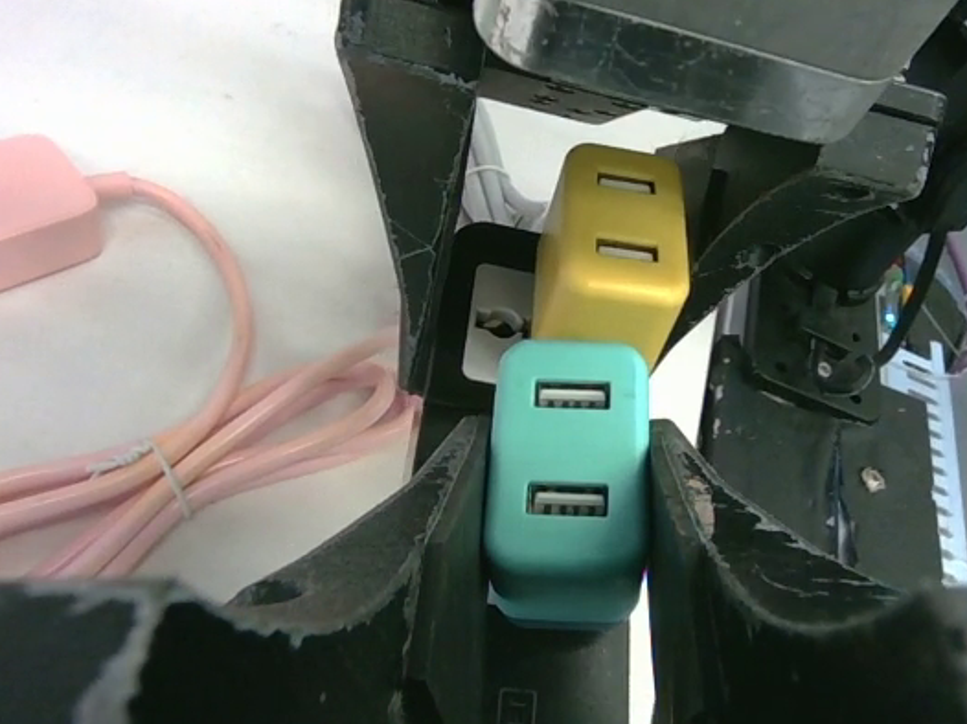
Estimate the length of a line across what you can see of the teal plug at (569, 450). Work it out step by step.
Actual span ≈ 4.7 cm
Endpoints: (562, 625), (574, 342)
Span in pixels = √((574 - 562)² + (625 - 342)²) = 283 px
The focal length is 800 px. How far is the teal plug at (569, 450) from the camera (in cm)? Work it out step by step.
Depth = focal length · actual span / span in pixels = 800 · 4.7 / 283 = 13.3 cm
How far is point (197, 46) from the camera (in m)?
0.378
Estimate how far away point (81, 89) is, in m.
0.339
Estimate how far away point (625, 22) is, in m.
0.071
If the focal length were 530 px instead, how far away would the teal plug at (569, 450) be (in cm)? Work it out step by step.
Depth = focal length · actual span / span in pixels = 530 · 4.7 / 283 = 8.8 cm
